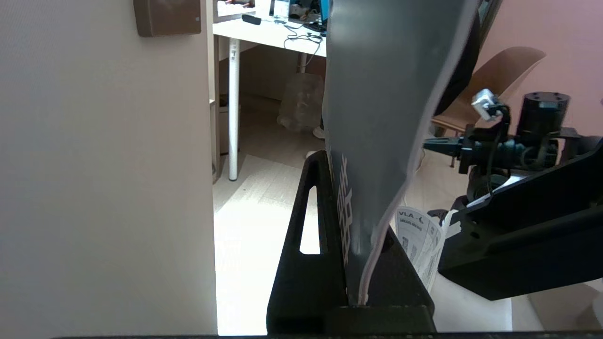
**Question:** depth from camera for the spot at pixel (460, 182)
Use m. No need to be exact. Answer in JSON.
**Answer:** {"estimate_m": 1.8}

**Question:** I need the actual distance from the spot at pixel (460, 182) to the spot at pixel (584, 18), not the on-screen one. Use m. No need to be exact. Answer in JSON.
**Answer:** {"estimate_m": 1.0}

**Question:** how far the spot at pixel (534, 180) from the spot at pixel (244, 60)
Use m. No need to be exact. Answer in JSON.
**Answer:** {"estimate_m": 2.3}

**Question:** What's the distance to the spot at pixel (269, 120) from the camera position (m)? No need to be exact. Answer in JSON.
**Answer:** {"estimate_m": 2.1}

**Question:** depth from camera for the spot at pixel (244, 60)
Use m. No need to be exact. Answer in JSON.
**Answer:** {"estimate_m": 2.3}

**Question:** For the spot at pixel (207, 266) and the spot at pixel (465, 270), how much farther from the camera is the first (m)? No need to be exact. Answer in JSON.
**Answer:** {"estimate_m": 0.4}

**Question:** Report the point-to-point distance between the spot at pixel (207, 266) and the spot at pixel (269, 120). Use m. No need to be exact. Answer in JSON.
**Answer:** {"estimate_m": 1.5}

